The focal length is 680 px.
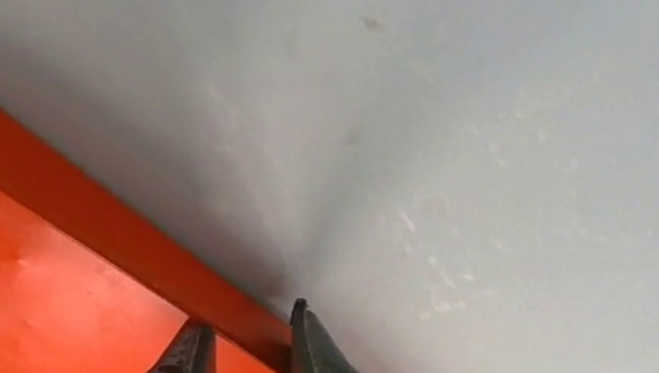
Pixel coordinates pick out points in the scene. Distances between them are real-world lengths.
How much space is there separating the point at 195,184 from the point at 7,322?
0.055 m

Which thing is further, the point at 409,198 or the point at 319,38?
the point at 409,198

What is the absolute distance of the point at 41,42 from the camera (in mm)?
103

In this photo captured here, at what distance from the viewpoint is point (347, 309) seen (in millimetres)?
158

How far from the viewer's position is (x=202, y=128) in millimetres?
118

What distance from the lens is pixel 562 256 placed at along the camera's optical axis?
0.502 feet

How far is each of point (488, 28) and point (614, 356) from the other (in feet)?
0.374

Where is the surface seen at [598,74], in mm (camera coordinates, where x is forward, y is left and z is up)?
(120, -45, 19)

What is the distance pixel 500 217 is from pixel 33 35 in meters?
0.095

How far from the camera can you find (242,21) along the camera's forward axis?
10.5cm

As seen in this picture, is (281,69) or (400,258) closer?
(281,69)

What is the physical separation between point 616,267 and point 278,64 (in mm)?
95

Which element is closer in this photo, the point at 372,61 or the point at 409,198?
the point at 372,61

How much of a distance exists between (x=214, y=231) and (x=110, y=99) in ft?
0.120

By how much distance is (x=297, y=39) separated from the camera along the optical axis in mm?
109

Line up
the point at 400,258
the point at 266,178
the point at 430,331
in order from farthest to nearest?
the point at 430,331, the point at 400,258, the point at 266,178

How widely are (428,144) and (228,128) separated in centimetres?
3.7

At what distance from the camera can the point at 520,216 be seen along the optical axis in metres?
0.142

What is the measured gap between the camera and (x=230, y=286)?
14.3 centimetres

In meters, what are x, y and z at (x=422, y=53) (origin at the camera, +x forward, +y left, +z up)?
(0.113, -0.015, 0.021)

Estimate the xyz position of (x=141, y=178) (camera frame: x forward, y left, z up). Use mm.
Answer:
(124, 35, 1)

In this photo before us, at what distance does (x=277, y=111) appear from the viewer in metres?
0.118

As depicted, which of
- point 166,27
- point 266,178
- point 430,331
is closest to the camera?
point 166,27
